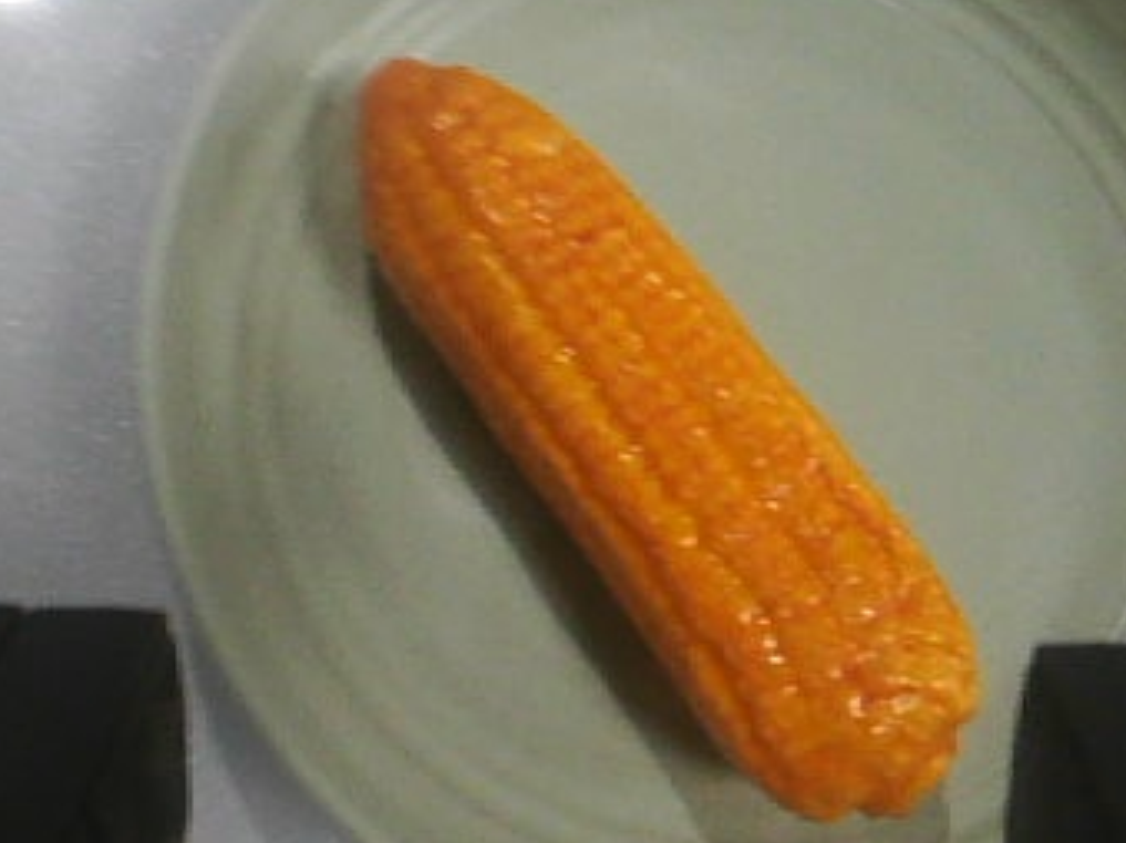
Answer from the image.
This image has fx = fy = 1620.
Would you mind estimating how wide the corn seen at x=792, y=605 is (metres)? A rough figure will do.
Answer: About 0.04 metres.
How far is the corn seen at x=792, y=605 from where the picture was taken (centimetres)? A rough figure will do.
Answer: About 23 centimetres.
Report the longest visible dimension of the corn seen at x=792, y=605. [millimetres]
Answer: About 134 millimetres.
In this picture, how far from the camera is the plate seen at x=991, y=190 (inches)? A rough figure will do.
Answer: About 12 inches.
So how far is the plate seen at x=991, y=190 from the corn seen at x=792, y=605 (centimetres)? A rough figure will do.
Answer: About 10 centimetres.
